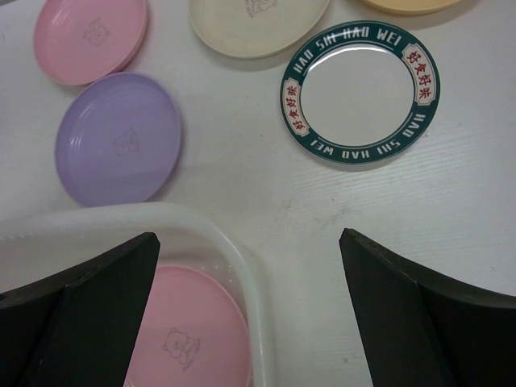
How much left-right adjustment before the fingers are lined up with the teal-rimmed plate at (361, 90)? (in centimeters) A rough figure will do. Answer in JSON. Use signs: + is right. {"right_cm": 13}
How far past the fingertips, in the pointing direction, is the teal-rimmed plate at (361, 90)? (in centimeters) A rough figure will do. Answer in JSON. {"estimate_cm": 26}
